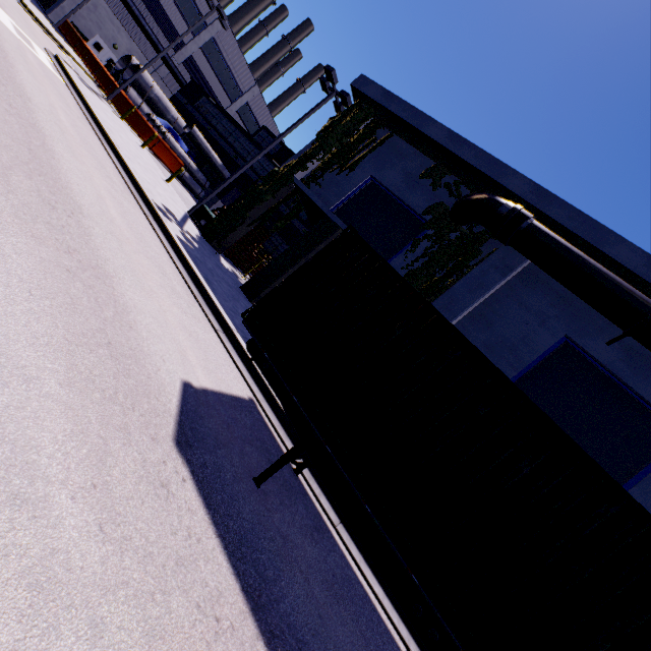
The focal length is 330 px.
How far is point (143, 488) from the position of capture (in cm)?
300

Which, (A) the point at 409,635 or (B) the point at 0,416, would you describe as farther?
(A) the point at 409,635

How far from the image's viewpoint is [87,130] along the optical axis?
455 inches

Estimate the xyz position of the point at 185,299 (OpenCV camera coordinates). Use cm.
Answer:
(-334, -62, 778)

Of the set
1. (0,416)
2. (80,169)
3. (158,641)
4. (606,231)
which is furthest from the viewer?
(606,231)

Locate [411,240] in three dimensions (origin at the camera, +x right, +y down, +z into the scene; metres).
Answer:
(3.49, -3.45, 13.23)

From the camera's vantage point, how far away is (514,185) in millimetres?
11445

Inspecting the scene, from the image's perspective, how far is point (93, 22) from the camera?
3155 centimetres

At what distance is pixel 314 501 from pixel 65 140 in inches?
419

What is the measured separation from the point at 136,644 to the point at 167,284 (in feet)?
21.5

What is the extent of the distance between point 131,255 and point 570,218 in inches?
501

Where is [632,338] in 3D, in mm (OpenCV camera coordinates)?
(9444, 392, 10023)

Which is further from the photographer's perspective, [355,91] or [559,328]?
[355,91]

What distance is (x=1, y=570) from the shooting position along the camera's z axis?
1816 mm

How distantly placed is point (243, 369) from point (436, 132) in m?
12.1

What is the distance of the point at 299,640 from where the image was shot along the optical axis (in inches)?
131

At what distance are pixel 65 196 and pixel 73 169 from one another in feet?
6.87

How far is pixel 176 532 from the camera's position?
297cm

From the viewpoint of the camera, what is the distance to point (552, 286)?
1112 centimetres

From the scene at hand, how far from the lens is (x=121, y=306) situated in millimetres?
4965

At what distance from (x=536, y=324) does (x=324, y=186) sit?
1052cm

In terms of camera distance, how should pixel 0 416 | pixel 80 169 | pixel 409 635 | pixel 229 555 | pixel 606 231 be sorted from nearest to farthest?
pixel 0 416 → pixel 229 555 → pixel 409 635 → pixel 80 169 → pixel 606 231
